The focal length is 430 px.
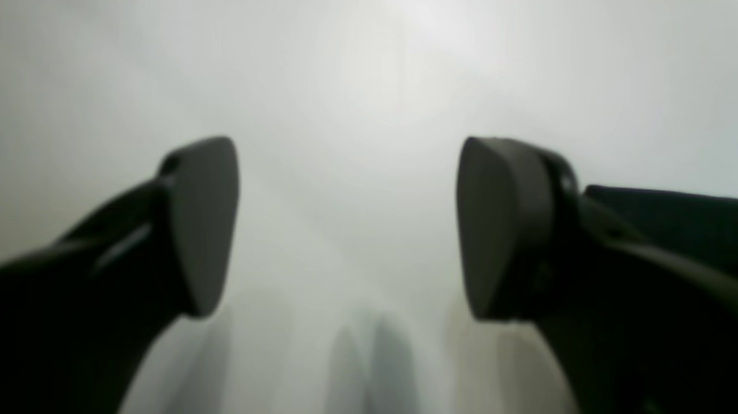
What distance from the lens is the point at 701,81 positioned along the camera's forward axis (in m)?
0.210

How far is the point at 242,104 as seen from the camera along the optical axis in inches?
7.73

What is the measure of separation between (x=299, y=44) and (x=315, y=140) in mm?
50

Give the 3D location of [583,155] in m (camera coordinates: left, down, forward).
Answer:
(-0.098, -0.024, 0.200)

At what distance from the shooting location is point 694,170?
0.658 ft

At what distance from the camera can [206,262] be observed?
89 mm

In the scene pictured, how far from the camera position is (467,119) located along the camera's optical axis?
200mm

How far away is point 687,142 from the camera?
0.667ft

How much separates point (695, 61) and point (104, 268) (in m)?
0.261

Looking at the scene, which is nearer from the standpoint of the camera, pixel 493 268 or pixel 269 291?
pixel 493 268

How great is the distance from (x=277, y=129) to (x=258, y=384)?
0.109 m

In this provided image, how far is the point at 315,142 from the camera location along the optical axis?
0.638ft

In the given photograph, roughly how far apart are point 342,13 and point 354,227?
10.6 centimetres

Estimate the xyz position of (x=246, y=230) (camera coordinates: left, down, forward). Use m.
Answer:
(0.053, 0.010, 0.185)

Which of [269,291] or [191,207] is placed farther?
[269,291]

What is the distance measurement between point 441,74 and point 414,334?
0.391 ft

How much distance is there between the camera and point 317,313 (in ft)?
0.590

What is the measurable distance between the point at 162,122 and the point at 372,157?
0.321 ft

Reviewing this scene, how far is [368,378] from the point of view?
176 millimetres

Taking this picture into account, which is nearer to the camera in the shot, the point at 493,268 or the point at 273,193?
the point at 493,268

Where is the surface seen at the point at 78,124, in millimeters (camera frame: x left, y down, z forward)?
(133, -38, 190)
